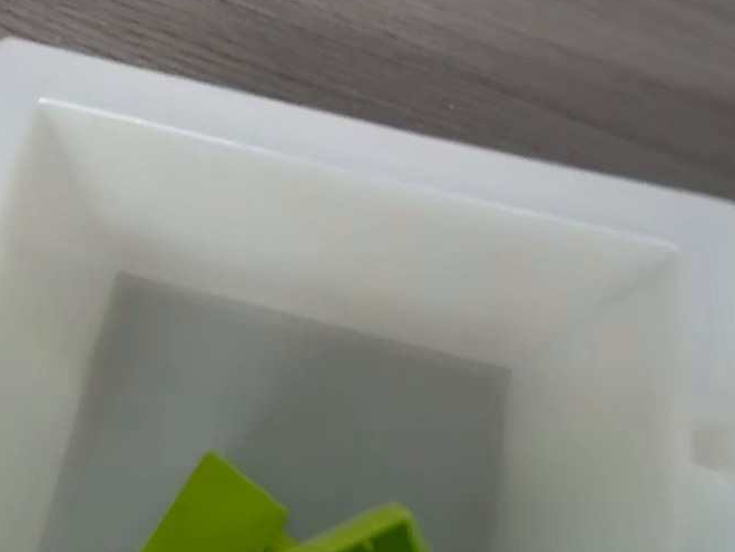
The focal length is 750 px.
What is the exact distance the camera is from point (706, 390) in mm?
112

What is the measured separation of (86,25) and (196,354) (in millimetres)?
99

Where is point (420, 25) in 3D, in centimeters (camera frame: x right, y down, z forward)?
(1.4, -7.0, 22.3)

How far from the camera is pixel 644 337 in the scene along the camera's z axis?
125 mm

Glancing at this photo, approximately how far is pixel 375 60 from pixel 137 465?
0.12 m

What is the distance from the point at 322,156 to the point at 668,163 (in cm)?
13.8

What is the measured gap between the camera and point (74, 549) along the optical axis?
16.3cm

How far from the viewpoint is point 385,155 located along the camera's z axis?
118mm

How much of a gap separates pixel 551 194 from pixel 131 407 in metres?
0.11

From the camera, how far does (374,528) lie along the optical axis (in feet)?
0.39

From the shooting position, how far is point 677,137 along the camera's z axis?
22.4cm

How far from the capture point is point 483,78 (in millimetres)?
221

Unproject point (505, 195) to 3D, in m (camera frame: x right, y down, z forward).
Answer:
(0.020, -0.012, 0.118)

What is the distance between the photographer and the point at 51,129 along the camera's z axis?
0.12 m

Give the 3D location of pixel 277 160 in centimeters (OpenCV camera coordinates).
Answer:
(-1.5, -1.7, 11.6)

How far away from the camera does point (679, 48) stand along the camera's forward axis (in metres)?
0.23
